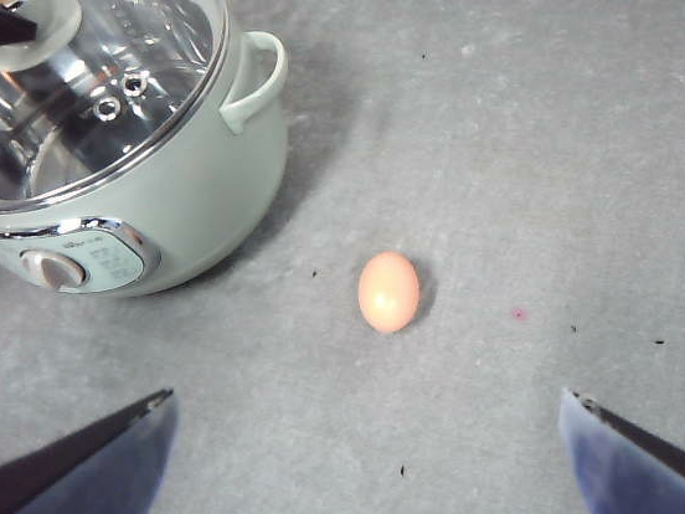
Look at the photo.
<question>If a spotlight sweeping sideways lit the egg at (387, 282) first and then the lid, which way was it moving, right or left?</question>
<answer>left</answer>
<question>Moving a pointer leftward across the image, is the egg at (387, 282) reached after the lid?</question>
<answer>no</answer>
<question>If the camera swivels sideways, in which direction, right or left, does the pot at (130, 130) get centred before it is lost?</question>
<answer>left</answer>
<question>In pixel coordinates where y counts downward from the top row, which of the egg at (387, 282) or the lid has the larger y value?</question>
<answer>the egg</answer>
